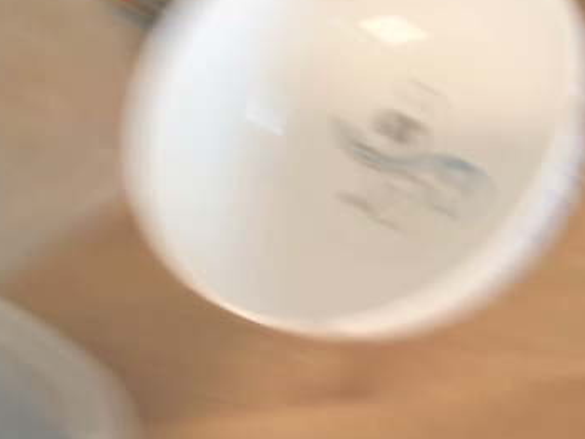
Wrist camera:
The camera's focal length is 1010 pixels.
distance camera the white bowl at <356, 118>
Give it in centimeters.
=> Approx. 35.5 cm.
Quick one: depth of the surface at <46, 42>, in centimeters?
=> Approx. 43.8 cm.
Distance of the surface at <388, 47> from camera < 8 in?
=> No.
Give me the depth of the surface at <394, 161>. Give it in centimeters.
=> Approx. 34.7 cm.
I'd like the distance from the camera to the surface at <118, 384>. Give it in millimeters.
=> Approx. 370 mm.
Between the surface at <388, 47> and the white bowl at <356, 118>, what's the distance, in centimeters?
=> Approx. 2.7 cm.
